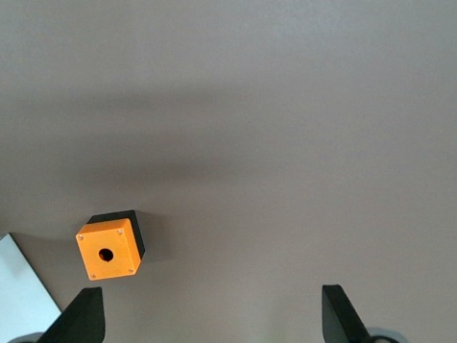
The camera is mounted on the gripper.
Query: Any idea how wide the orange box is? A rough figure will do. Use a full sentence.
Result: For the orange box, the width is 4 in.
